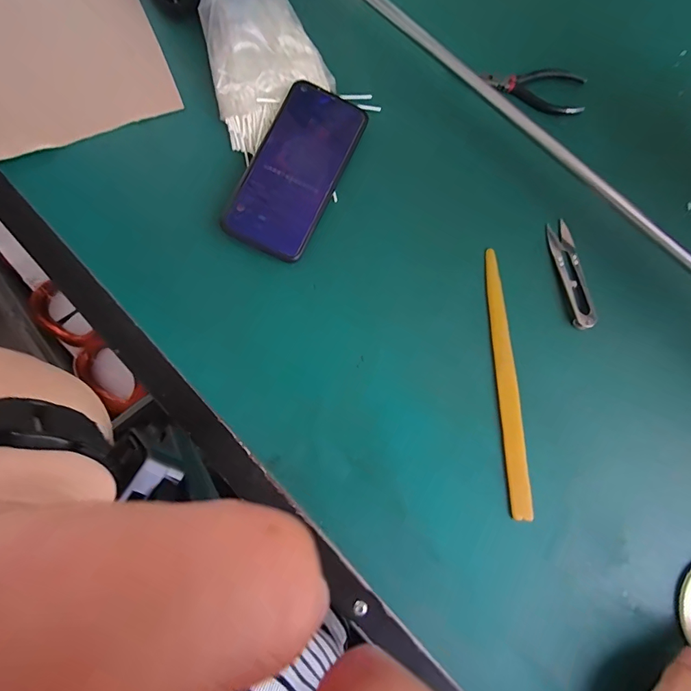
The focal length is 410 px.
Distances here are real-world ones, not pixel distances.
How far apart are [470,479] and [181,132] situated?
1.368 ft

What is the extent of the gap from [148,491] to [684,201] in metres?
0.498

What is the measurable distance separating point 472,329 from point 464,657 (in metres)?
0.254

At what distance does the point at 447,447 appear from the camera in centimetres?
33.3

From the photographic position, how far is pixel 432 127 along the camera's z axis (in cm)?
39.6

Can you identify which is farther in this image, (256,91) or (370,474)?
(256,91)

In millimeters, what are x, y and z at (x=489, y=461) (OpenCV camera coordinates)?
(118, 95, 332)

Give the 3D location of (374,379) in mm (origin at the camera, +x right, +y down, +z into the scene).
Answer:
(25, 29, 348)

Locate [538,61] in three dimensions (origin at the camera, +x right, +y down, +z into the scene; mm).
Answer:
(205, -301, 430)

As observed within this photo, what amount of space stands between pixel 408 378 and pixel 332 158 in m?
0.213

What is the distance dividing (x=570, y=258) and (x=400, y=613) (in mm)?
333

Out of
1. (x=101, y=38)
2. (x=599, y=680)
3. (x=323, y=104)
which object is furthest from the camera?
(x=101, y=38)

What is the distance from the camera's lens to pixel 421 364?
345 mm

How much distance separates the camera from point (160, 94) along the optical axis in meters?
0.559

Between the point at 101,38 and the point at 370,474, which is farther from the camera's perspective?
the point at 101,38

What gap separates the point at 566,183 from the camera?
38.7cm

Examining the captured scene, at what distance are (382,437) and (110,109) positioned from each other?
1.766 ft

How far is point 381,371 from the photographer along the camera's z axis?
0.348 metres

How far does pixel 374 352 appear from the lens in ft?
1.153

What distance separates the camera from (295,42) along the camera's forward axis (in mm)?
399

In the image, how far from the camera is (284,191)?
0.364 m

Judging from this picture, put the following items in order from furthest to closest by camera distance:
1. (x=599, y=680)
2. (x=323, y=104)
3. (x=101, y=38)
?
(x=101, y=38), (x=323, y=104), (x=599, y=680)

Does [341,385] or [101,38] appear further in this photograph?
[101,38]
